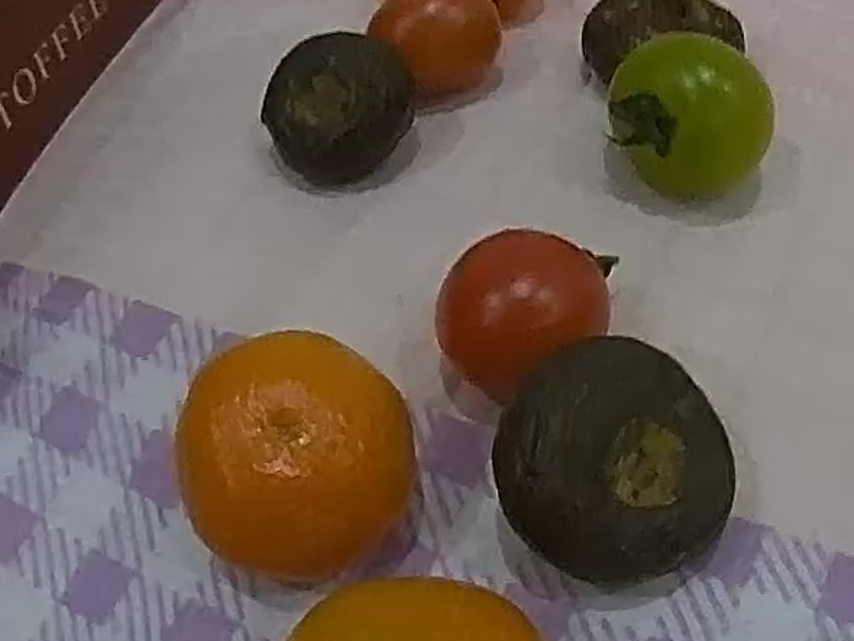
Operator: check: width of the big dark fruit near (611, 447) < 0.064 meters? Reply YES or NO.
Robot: YES.
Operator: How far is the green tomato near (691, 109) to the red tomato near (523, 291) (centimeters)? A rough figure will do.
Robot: Just about 6 centimeters.
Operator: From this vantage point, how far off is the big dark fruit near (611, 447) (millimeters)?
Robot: That's 136 millimeters.
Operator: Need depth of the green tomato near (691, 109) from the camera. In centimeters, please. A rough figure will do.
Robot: I'd say 18 centimeters.
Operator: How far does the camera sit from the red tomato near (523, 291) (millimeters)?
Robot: It's about 151 millimeters away.
